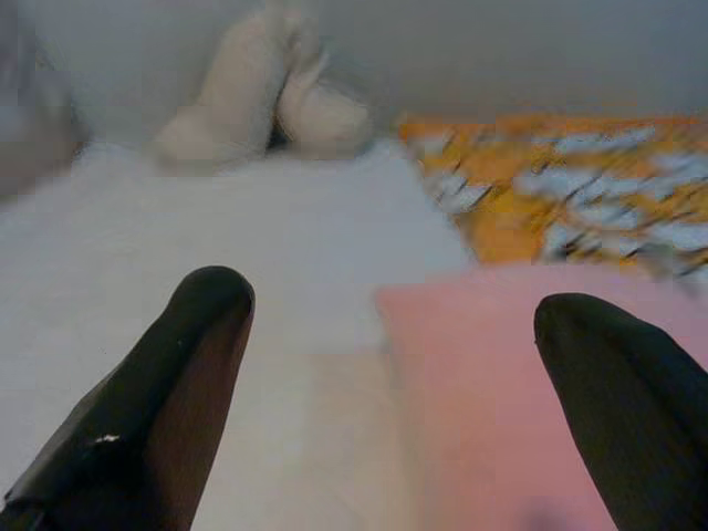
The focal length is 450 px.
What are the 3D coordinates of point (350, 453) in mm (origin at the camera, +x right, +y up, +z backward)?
(-5, -144, -355)

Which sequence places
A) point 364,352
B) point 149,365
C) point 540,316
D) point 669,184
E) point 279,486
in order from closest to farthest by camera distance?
point 149,365 < point 540,316 < point 279,486 < point 364,352 < point 669,184

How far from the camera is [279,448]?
362mm

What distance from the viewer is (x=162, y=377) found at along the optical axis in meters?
0.06

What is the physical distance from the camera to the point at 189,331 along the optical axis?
75 millimetres

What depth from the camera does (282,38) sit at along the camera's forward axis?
0.89 metres

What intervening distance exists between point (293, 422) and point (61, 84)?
3.545 feet

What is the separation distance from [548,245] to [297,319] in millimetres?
334

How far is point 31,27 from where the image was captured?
982mm

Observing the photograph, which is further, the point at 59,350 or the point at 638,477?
the point at 59,350

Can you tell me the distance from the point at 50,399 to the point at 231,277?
0.42 meters

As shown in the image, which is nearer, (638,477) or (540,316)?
(638,477)

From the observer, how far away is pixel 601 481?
81 millimetres

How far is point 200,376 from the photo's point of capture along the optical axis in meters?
0.07

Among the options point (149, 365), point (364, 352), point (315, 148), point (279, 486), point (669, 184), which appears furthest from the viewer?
point (315, 148)

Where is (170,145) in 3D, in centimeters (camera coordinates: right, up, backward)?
(-38.0, 25.4, -92.5)

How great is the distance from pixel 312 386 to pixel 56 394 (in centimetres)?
23.7

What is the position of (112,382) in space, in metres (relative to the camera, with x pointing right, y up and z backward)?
(-0.035, -0.016, -0.064)

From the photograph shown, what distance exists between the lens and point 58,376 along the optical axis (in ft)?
1.44

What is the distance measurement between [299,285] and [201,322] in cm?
48.4

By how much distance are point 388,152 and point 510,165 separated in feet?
0.86

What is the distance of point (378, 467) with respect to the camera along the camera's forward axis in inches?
13.52
